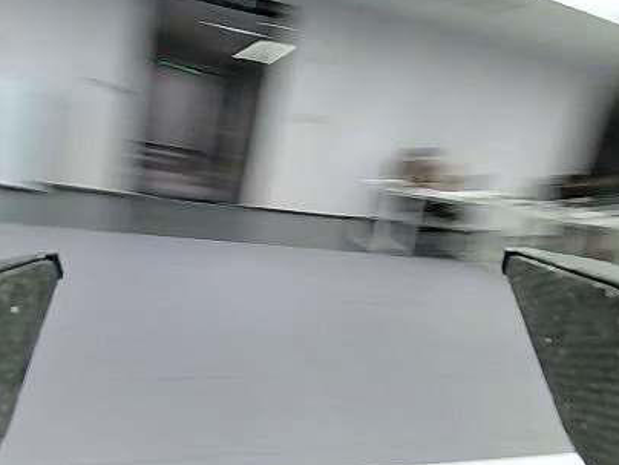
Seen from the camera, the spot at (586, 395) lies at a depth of 72 millimetres.
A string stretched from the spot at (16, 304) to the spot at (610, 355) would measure 95 millimetres.
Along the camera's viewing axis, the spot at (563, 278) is 78 millimetres out.
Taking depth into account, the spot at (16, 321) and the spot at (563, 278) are 93 millimetres apart.
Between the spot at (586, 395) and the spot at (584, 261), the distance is 21 millimetres.
